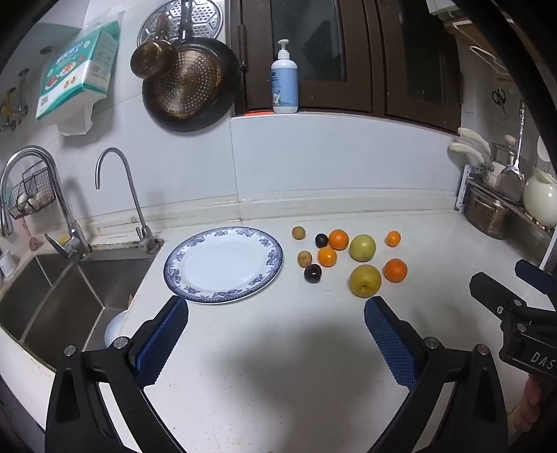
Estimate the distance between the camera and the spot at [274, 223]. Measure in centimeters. 50.4 cm
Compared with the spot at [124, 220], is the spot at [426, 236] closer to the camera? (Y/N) Y
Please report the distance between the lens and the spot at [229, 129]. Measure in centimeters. 42.1 cm
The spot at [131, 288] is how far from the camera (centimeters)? 46.1 cm
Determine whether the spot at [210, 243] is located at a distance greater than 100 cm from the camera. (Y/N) N
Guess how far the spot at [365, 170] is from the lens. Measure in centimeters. 49.2 cm
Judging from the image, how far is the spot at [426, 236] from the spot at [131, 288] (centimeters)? 75.7 cm
